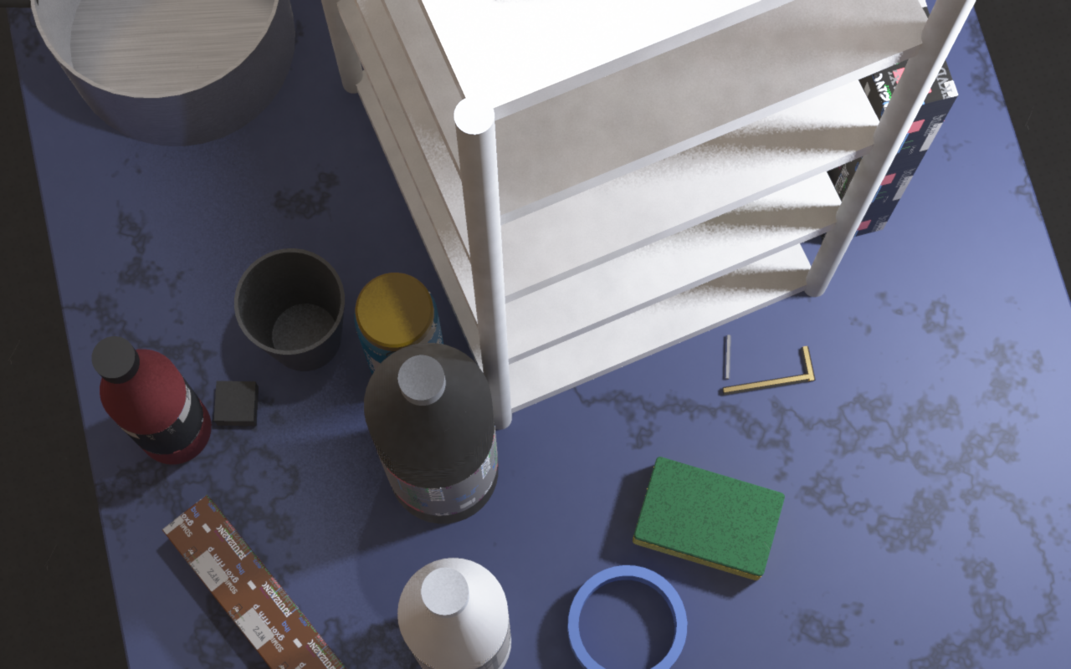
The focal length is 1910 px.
Input: Is the hex key at (777, 381) farther from the camera than the bottle at (434, 431)?
Output: Yes
Input: What distance separates point (980, 520) from the camera?
Output: Roughly 1.52 m
Input: what is distance of point (108, 574) to the camera
Output: Roughly 2.40 m
